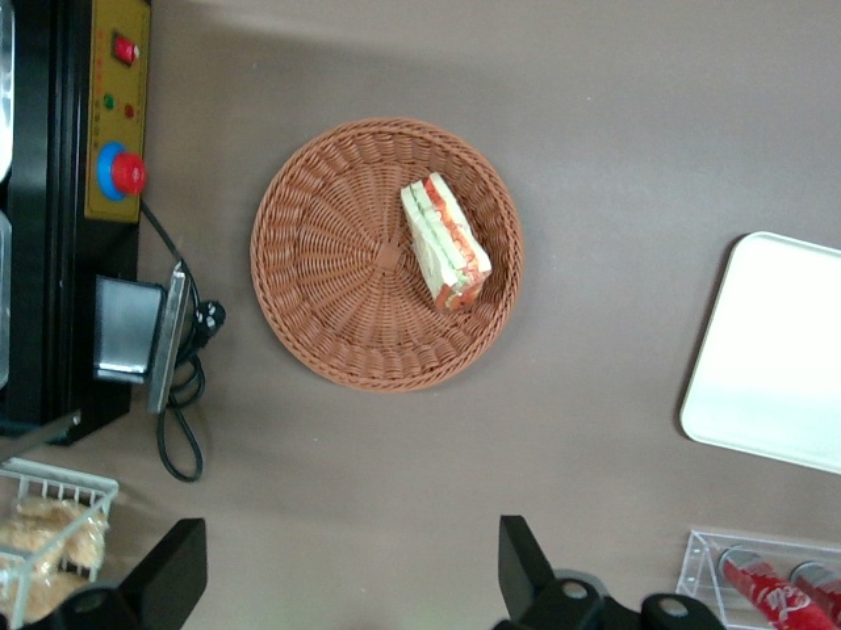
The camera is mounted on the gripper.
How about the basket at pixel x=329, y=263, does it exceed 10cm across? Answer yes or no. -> Yes
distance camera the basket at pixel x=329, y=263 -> 57.9cm
